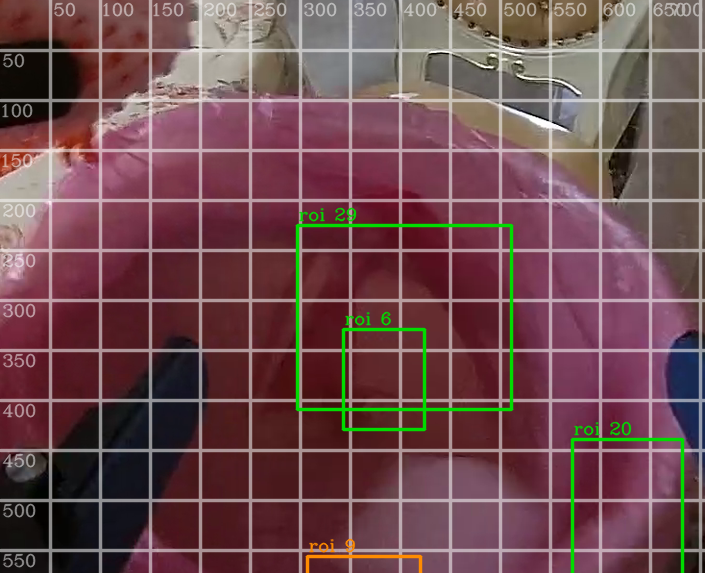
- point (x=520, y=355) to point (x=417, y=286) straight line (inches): 2.5
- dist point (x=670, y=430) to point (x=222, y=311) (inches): 7.9
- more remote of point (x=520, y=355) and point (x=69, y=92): point (x=520, y=355)
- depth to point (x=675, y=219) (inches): 12.5
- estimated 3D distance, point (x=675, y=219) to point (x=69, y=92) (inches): 12.8
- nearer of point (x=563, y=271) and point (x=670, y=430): point (x=670, y=430)
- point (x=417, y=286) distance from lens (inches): 12.1
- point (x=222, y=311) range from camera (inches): 10.9
